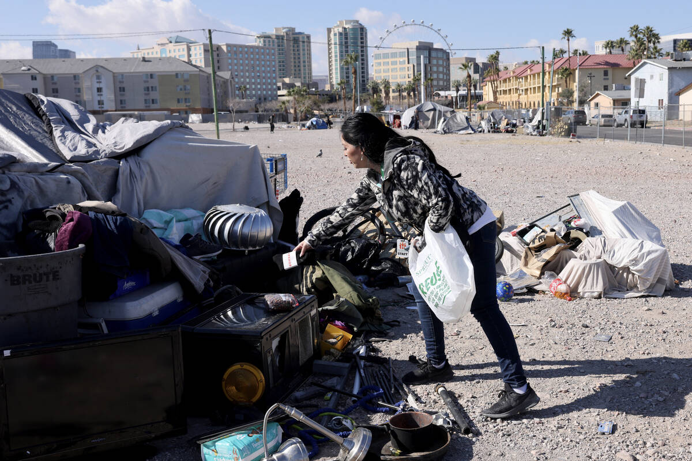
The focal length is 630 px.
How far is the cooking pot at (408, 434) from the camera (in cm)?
325.2
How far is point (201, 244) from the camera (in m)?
5.453
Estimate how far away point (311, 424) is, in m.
3.029
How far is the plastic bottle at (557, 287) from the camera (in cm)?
592.2
